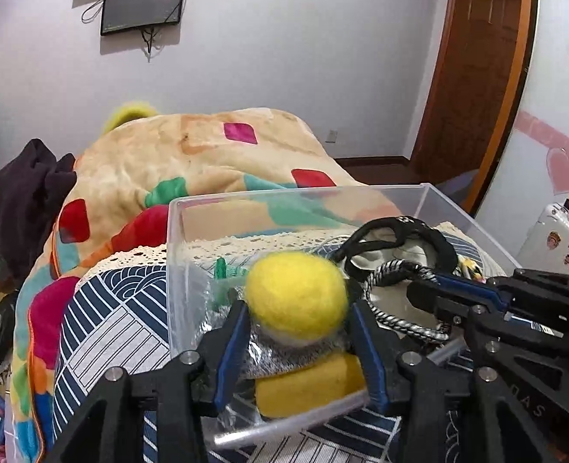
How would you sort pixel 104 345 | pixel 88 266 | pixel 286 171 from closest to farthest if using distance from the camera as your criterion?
1. pixel 104 345
2. pixel 88 266
3. pixel 286 171

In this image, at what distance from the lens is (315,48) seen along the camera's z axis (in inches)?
51.50

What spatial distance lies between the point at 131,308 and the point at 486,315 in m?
0.24

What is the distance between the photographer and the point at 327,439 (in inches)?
4.86

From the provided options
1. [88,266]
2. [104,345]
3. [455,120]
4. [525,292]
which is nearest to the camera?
[525,292]

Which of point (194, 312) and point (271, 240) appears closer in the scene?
point (194, 312)

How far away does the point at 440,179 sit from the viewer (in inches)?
73.11

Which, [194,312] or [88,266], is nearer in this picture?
[194,312]

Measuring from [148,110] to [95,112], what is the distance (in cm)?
30.0

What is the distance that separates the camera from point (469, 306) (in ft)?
0.35

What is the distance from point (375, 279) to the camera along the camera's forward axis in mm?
173

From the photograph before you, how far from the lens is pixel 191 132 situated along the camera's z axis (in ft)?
1.99

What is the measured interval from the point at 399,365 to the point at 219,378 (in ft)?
0.18

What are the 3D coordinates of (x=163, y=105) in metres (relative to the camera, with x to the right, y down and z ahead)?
(-0.643, -0.661, 1.179)

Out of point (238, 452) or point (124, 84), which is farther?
point (124, 84)

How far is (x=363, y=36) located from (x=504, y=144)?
111.3 centimetres

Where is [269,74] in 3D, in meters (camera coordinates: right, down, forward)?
(-0.097, -0.891, 1.323)

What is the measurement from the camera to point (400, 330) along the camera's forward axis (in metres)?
0.13

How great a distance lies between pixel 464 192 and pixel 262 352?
1.75m

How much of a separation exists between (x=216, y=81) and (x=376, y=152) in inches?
55.36

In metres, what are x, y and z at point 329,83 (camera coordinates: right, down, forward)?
(0.271, -0.954, 1.500)

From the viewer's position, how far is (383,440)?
0.12m

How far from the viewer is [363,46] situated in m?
1.40
